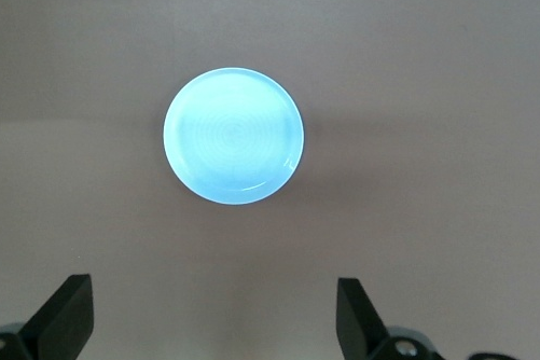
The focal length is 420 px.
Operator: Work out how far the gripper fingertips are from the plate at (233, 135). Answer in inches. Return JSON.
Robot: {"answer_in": 16.1}
